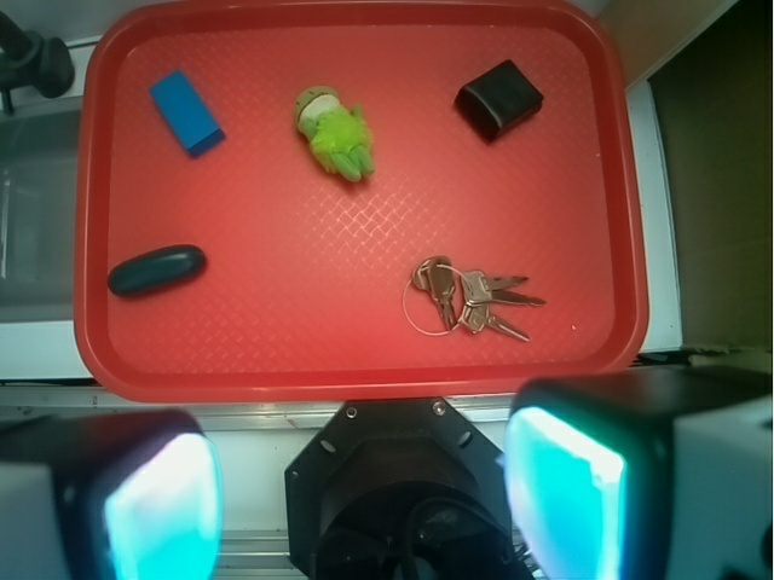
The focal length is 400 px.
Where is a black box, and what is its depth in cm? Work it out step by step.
Pixel: (498, 99)
Endpoints: (468, 120), (528, 80)
Span in pixels = sqrt((528 - 468)^2 + (120 - 80)^2) = 72 px
Physical span ≈ 5.3 cm
Distance from the camera = focal length * physical span / span in pixels = 400 * 5.3 / 72 = 29.4 cm
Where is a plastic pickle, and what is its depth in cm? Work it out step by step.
Pixel: (156, 270)
Endpoints: (108, 286), (203, 254)
Span in pixels = sqrt((203 - 108)^2 + (286 - 254)^2) = 100 px
Physical span ≈ 7.0 cm
Distance from the camera = focal length * physical span / span in pixels = 400 * 7.0 / 100 = 28.0 cm
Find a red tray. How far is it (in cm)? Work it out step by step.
Pixel: (350, 370)
Endpoints: (79, 201), (637, 201)
Span in pixels = 637 - 79 = 558 px
Physical span ≈ 41.2 cm
Distance from the camera = focal length * physical span / span in pixels = 400 * 41.2 / 558 = 29.5 cm
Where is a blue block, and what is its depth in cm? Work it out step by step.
Pixel: (186, 111)
Endpoints: (169, 125), (203, 102)
Span in pixels = sqrt((203 - 169)^2 + (125 - 102)^2) = 41 px
Physical span ≈ 3.0 cm
Distance from the camera = focal length * physical span / span in pixels = 400 * 3.0 / 41 = 29.3 cm
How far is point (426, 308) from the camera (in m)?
0.291
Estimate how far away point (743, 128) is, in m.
0.236
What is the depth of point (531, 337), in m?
0.292
